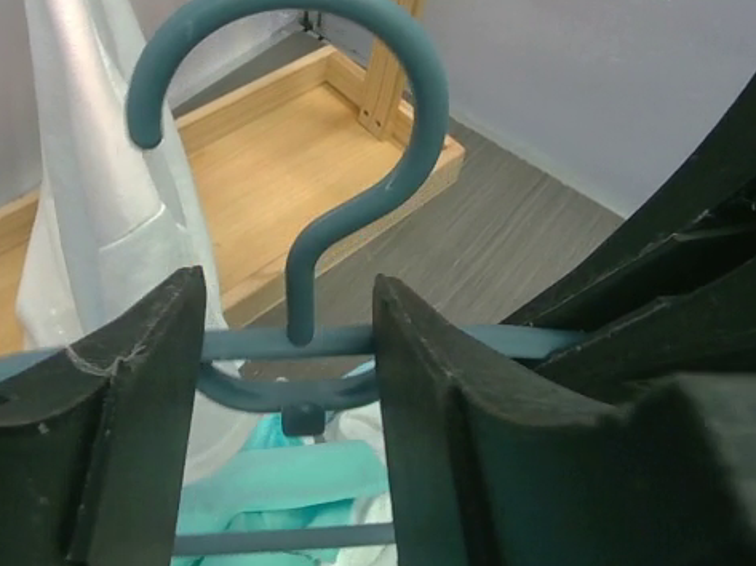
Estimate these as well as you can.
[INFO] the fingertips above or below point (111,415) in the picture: above
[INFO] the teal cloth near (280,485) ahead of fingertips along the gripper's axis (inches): 1.0
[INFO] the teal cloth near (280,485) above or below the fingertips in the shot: below
